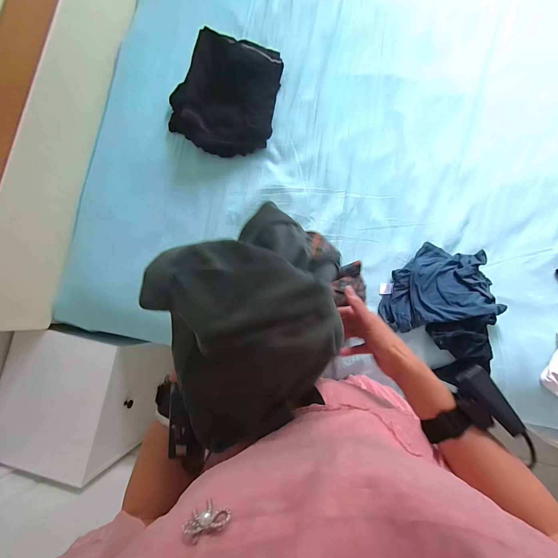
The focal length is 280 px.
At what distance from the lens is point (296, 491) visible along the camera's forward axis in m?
0.153

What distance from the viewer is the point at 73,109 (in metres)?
0.846

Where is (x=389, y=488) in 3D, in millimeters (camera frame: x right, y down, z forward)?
(57, 109, 146)

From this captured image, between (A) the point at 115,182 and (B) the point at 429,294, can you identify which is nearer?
(B) the point at 429,294

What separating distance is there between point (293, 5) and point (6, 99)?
0.845 m

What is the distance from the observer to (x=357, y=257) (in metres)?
0.763

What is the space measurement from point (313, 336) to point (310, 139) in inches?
28.84

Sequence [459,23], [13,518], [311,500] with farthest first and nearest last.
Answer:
[459,23] > [13,518] > [311,500]

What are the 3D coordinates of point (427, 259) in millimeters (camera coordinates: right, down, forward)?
(375, -49, 712)

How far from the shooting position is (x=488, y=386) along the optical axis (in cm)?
30.7

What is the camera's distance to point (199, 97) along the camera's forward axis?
2.607 ft

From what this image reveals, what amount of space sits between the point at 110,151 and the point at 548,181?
1.216m

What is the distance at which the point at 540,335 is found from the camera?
684mm

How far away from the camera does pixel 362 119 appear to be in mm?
809

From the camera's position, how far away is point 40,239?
81.7 cm

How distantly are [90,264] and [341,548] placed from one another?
91.0cm

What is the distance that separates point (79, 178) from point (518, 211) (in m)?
1.269

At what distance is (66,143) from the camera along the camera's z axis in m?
0.844

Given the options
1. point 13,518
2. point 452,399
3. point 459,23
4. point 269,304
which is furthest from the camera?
point 459,23

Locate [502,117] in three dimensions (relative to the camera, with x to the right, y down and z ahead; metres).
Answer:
(0.604, -0.437, 0.763)

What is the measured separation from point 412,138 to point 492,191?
251mm

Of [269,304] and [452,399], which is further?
[452,399]
